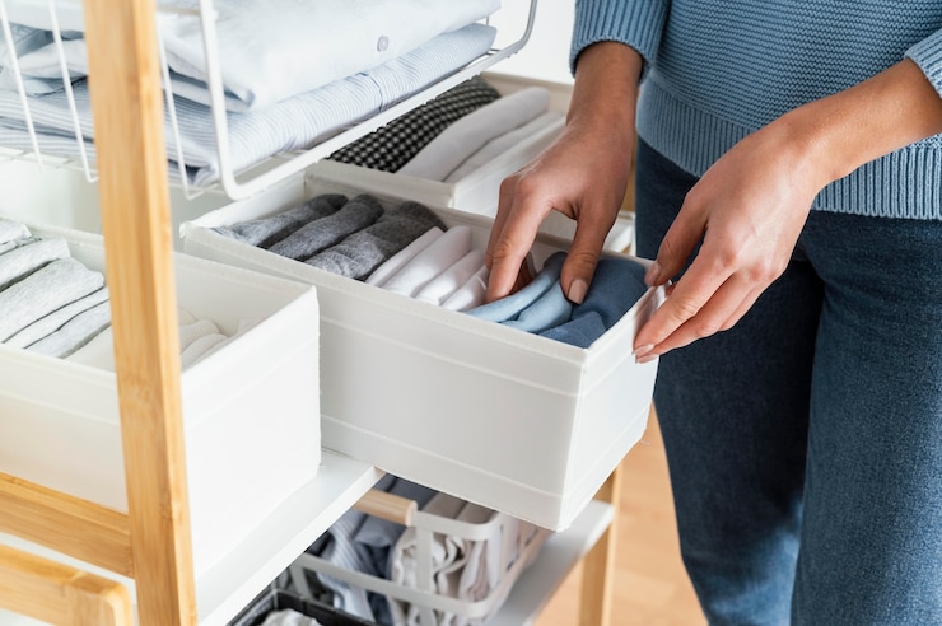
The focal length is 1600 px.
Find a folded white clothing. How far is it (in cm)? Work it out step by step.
Pixel: (476, 132)
Opposite edges: (404, 174), (548, 89)
Size in the image = √((548 - 404)² + (174 - 89)²) = 167 px
Actual size ≈ 16.2 cm
Depth = focal length · actual size / size in the image = 1600 · 16.2 / 167 = 155.2 cm
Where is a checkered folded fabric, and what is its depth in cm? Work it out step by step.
Pixel: (416, 127)
Opposite edges: (340, 162), (492, 85)
Size in the image = √((492 - 340)² + (162 - 85)²) = 170 px
Actual size ≈ 16.4 cm
Depth = focal length · actual size / size in the image = 1600 · 16.4 / 170 = 154.4 cm
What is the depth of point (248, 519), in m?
1.08
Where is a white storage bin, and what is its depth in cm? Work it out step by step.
Pixel: (457, 379)
Opposite edges: (182, 234), (618, 463)
Size in the image = √((618 - 182)² + (463 - 234)²) = 492 px
Actual size ≈ 34.4 cm
Depth = focal length · actual size / size in the image = 1600 · 34.4 / 492 = 111.9 cm
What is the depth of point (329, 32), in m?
1.07
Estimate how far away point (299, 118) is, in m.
1.06
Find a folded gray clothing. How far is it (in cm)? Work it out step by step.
Pixel: (377, 241)
Opposite edges: (321, 269), (433, 213)
Size in the image = √((433 - 321)² + (269 - 213)²) = 125 px
Actual size ≈ 9.5 cm
Depth = focal length · actual size / size in the image = 1600 · 9.5 / 125 = 121.6 cm
